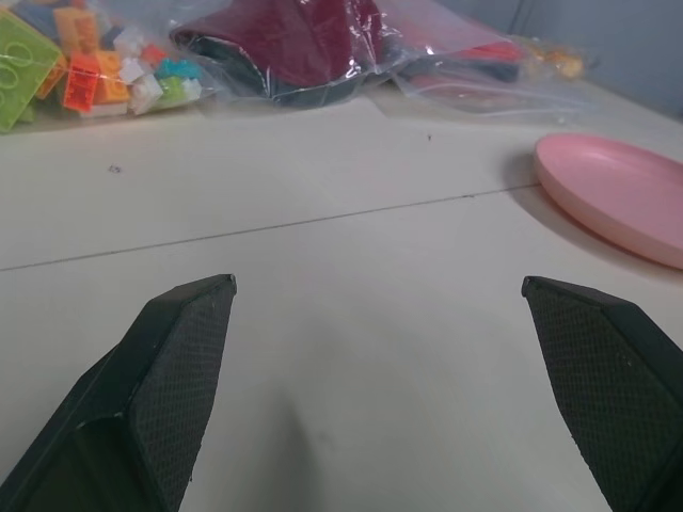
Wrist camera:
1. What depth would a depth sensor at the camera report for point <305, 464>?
Approximately 13.7 cm.
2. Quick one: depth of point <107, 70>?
Approximately 27.5 cm.
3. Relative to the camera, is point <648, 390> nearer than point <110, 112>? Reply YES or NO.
YES.
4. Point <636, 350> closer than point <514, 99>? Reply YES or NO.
YES.
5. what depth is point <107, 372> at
Approximately 6.1 cm.
